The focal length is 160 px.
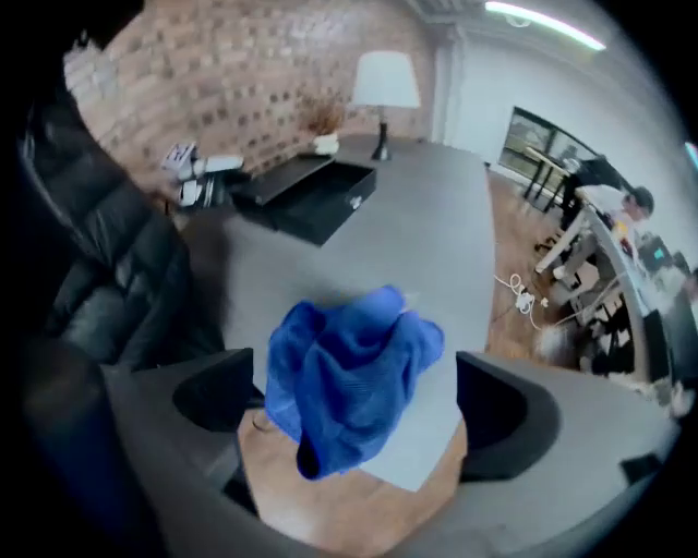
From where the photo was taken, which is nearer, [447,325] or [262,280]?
[447,325]

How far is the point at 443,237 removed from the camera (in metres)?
0.272

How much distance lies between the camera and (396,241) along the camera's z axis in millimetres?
274

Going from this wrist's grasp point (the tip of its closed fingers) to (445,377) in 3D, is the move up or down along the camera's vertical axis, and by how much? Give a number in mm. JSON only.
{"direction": "down", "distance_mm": 57}

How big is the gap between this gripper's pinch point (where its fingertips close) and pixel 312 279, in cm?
15.0

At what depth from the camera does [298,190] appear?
1.293ft

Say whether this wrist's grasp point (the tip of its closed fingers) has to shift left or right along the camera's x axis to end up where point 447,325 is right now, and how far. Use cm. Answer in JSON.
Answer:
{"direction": "right", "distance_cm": 12.7}

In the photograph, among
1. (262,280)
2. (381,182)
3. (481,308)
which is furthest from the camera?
(381,182)

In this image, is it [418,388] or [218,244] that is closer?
[418,388]

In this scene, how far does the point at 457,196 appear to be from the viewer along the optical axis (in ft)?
1.161

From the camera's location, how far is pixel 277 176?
1.076ft

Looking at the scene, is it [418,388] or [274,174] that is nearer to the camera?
[418,388]

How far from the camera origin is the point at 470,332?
0.562 feet

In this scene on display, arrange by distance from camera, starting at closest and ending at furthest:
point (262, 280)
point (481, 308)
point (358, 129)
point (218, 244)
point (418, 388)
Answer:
1. point (418, 388)
2. point (481, 308)
3. point (262, 280)
4. point (218, 244)
5. point (358, 129)

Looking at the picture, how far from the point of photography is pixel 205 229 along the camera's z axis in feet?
1.209

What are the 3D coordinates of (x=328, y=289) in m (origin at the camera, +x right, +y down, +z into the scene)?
(-0.030, 0.018, 0.227)

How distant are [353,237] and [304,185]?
0.246 meters

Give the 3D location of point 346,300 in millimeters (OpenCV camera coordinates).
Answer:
(-5, 32, 215)

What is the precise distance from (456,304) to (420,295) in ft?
0.166

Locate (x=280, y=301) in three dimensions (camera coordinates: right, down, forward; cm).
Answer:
(-9.9, 3.6, 22.2)

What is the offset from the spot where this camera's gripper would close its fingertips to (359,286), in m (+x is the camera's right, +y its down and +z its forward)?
(0.019, -0.039, 0.120)

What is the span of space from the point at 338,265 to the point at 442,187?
1.218 ft

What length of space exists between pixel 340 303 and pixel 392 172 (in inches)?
17.68

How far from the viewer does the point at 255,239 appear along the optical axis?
31.1 cm

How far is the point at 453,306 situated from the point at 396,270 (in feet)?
0.305

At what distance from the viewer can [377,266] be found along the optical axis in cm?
24.4

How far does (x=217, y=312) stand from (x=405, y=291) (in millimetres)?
286
